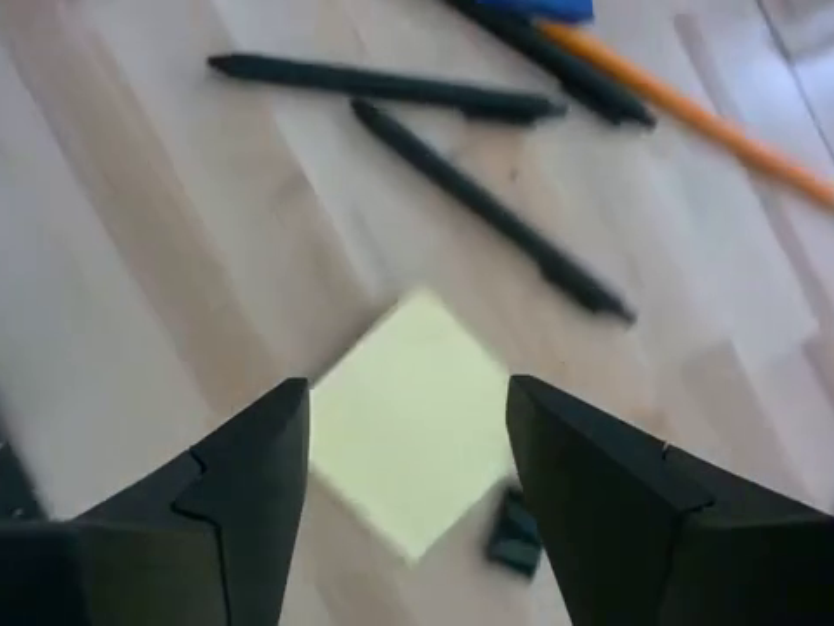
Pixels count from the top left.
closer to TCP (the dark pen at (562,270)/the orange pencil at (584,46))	dark pen
